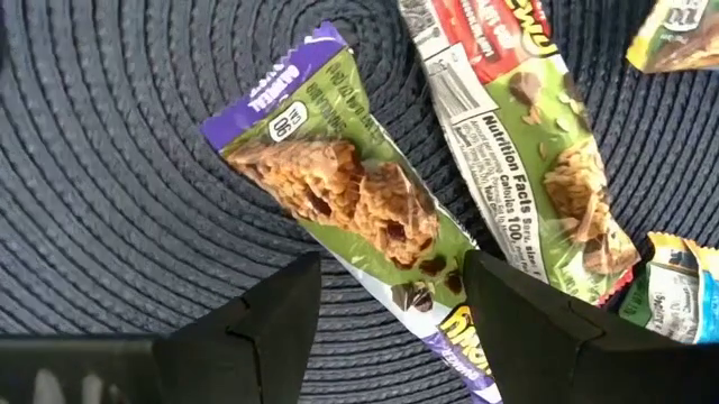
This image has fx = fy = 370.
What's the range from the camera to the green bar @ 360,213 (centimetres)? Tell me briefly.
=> Measured from the camera, the green bar @ 360,213 is 9.6 cm away.
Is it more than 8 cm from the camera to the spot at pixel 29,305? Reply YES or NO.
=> YES
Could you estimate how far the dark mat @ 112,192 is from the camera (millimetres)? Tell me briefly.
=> The camera sees the dark mat @ 112,192 at a depth of 99 mm.
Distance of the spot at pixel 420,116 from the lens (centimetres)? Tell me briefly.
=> Along the camera's viewing axis, the spot at pixel 420,116 is 10.6 cm out.
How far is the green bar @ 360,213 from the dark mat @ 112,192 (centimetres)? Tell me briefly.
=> Taking depth into account, the green bar @ 360,213 and the dark mat @ 112,192 are 6.8 cm apart.
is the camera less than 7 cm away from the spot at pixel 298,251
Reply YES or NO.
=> NO
